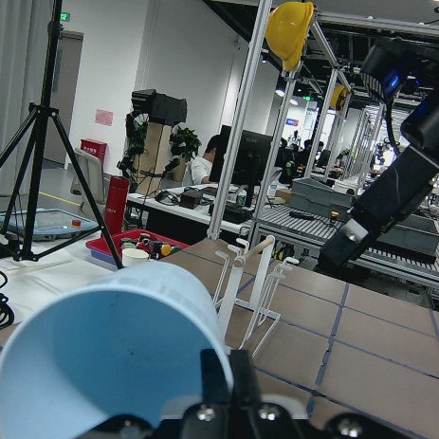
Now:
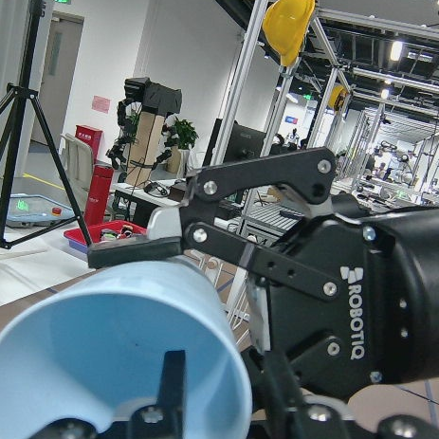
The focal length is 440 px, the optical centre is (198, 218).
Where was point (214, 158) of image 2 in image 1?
[226, 164]
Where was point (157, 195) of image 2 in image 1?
[169, 203]
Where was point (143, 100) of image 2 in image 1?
[151, 111]
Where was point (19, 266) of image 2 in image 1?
[47, 277]
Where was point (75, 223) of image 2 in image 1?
[96, 233]
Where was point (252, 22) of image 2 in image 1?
[256, 29]
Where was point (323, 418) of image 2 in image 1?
on the gripper
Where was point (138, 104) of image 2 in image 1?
[146, 115]
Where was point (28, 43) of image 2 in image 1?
[48, 64]
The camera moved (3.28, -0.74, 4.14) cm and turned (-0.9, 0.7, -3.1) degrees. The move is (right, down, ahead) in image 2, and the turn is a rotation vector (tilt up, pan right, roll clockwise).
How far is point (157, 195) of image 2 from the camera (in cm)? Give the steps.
In image 1: (169, 203)
Lens distortion: small
Corrected for the turn = (169, 203) rotated by (0.9, -0.7, 3.1) degrees = (165, 194)
Shift in x = 165 - 157 = 8 px, too small to triangulate
Depth ≈ 220.9 cm
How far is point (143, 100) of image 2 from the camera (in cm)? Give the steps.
In image 1: (151, 111)
Lens distortion: small
Corrected for the turn = (151, 111) rotated by (0.9, -0.7, 3.1) degrees = (151, 101)
Shift in x = 151 - 143 = 8 px, too small to triangulate
Depth ≈ 210.4 cm
